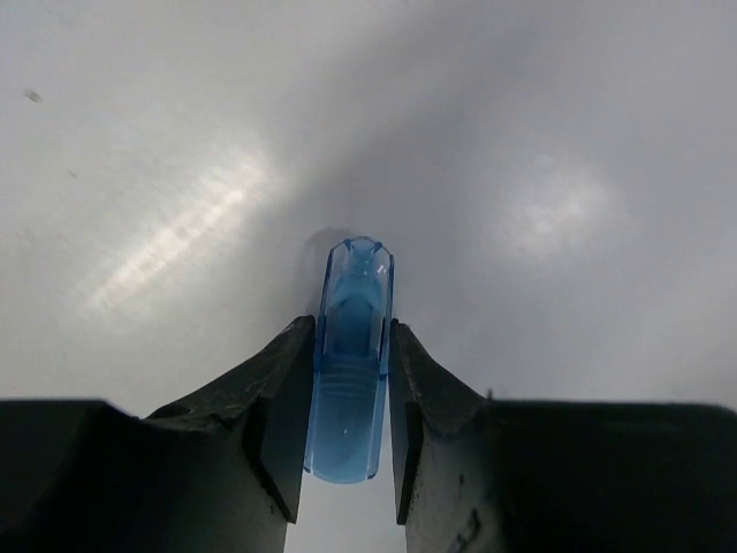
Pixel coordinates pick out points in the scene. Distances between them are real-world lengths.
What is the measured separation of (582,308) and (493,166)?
0.06 m

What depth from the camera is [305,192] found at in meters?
0.14

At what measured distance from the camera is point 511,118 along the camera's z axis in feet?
0.47

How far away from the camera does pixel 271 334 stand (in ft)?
0.50

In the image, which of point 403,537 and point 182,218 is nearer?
point 403,537

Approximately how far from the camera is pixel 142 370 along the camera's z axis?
15.1 centimetres

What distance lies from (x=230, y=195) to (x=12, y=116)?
0.06 meters

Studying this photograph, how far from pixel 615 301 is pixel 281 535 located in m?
0.14

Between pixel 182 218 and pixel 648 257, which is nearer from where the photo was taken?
pixel 182 218

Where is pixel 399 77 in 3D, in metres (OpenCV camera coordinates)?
(0.009, -0.062, 0.138)

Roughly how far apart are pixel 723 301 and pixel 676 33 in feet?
0.32

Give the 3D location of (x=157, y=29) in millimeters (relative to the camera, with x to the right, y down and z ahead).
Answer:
(-60, -71, 126)

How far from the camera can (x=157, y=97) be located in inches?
5.15

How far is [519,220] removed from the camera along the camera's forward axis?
0.504 feet

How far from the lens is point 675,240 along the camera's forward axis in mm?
163

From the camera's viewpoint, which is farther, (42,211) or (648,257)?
(648,257)

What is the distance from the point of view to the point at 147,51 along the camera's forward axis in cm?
12.8

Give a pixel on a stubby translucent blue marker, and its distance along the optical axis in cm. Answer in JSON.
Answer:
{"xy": [350, 368], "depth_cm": 13.9}
